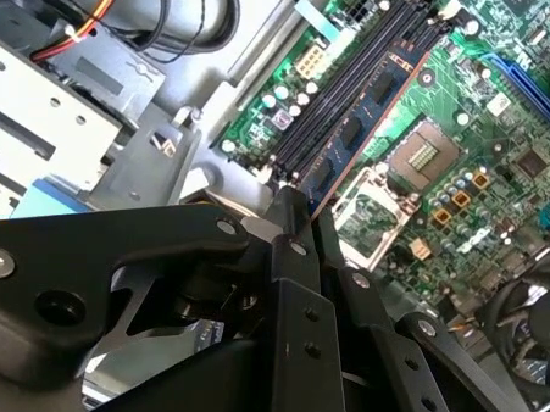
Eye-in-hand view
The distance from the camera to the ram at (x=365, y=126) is 14.9 centimeters.
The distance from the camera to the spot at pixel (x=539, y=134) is 33.7 centimeters.
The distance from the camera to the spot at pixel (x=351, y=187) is 34.0 centimeters.
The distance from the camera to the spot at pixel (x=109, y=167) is 22.4 centimeters.
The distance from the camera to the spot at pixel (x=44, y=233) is 8.1 centimeters.
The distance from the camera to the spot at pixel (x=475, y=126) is 33.3 centimeters.
